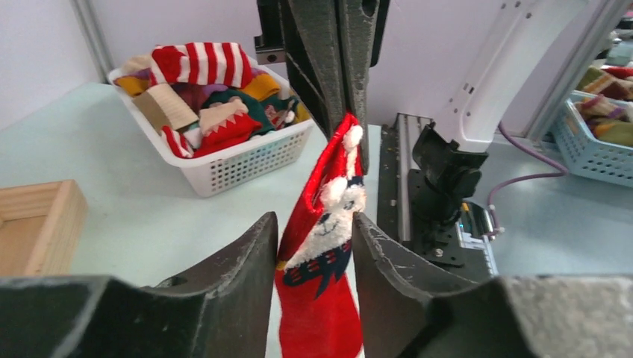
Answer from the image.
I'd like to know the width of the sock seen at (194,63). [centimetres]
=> Something like 6.6 cm.
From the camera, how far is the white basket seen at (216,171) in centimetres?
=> Looks like 45.7 cm.
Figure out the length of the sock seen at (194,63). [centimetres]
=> That's around 15.6 cm.
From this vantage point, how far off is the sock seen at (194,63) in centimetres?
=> Depth: 51.1 cm.
